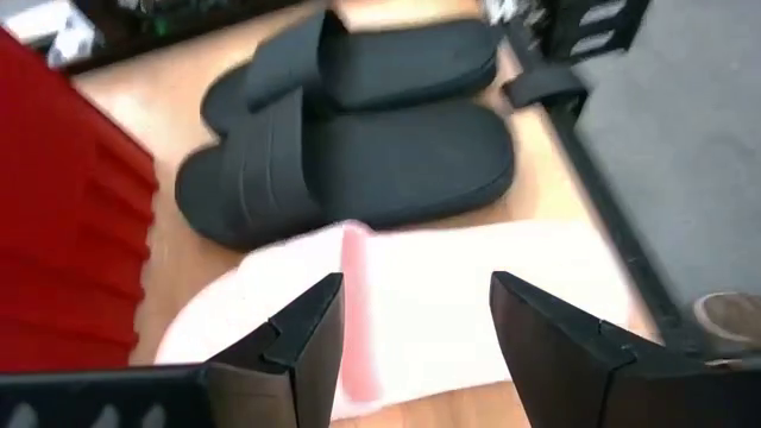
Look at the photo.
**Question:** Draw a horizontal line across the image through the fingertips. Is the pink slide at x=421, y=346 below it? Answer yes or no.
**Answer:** Yes.

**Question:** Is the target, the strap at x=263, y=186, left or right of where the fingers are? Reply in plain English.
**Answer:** The strap at x=263, y=186 lies to the gripper's left.

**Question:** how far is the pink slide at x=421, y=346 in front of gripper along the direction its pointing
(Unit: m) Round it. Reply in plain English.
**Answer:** In the gripper's forward direction, the gap from the tips to the pink slide at x=421, y=346 measures 0.06 meters.

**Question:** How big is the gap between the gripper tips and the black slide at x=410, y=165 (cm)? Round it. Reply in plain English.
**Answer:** From the fingertips, the distance to the black slide at x=410, y=165 comes to 15 centimeters.

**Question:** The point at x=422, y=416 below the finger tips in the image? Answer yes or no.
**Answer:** Yes.

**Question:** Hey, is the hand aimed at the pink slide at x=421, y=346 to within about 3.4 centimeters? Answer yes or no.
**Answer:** no

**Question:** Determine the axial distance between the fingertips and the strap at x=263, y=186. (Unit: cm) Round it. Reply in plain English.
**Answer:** The approach-axis offset between the TCP and the strap at x=263, y=186 is 15 centimeters.

